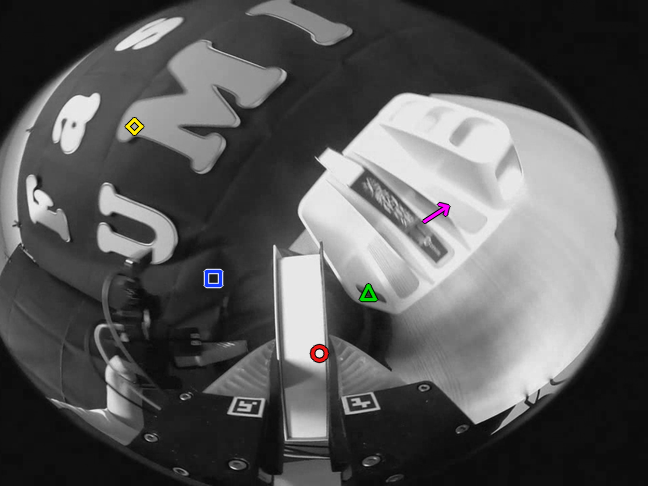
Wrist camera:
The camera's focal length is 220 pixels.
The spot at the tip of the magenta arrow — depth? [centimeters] 38.5
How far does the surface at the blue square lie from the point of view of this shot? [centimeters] 68.8
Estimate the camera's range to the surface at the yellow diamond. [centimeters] 29.0
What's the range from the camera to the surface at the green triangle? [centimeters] 39.1
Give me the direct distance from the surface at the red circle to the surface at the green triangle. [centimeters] 29.0
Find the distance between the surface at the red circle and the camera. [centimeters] 11.6
